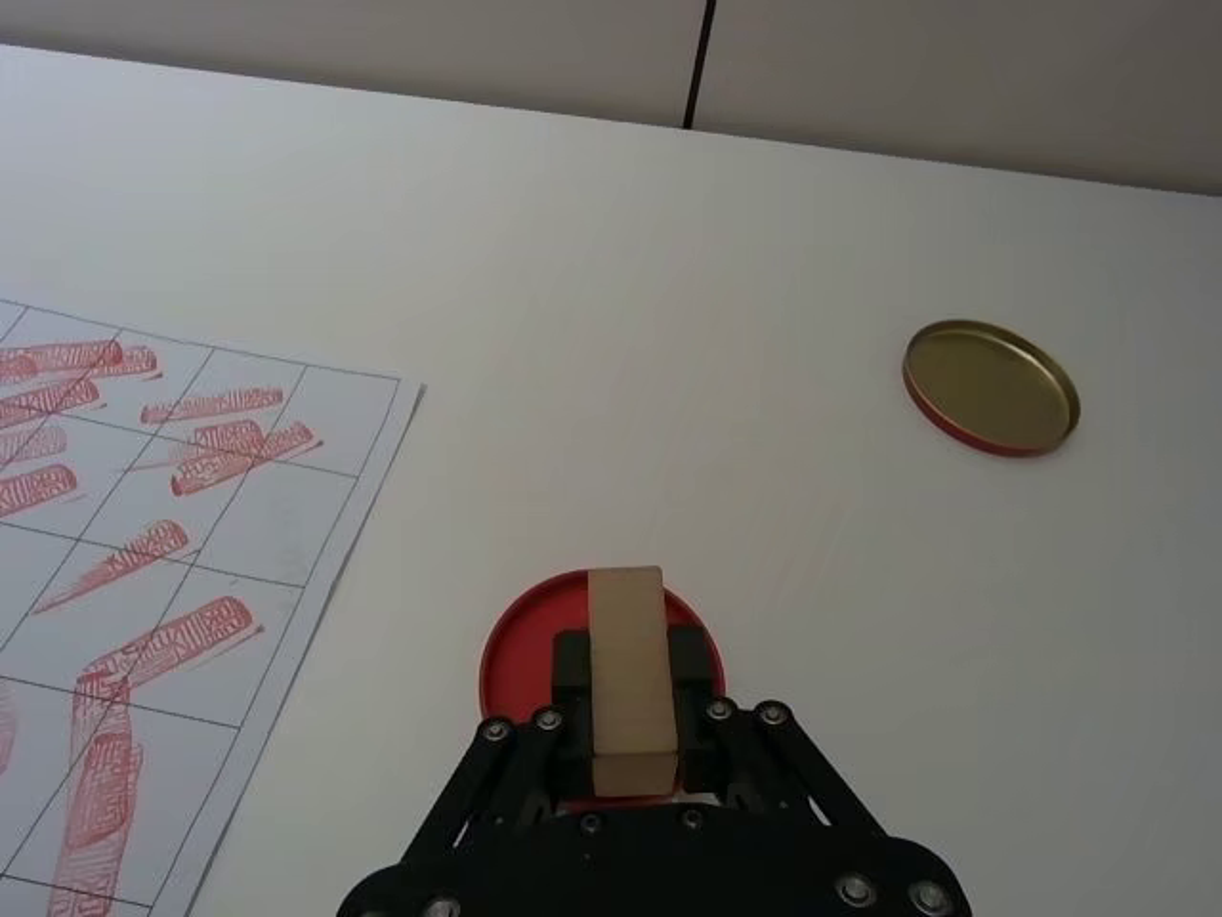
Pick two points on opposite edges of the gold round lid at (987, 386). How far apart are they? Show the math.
Physical size ~ 6.7 cm
Endpoints: (909, 347), (1071, 429)
Size in the image = sqrt((1071 - 909)**2 + (429 - 347)**2) = 182 px
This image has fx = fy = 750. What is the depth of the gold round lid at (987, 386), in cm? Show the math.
Distance from the camera = focal length * physical size / size in the image = 750 * 6.7 / 182 = 27.6 cm
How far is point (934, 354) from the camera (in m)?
0.30
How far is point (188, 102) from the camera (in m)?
0.33
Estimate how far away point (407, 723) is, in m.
0.19
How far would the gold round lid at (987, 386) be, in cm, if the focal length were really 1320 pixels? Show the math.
Distance from the camera = focal length * physical size / size in the image = 1320 * 6.7 / 182 = 48.6 cm
